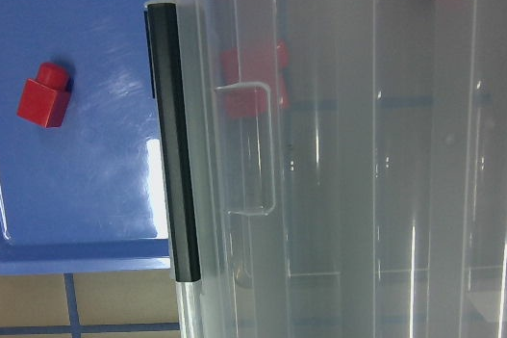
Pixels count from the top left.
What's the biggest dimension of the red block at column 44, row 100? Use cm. 5.9 centimetres
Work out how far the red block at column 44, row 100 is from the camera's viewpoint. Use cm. 42.0 centimetres
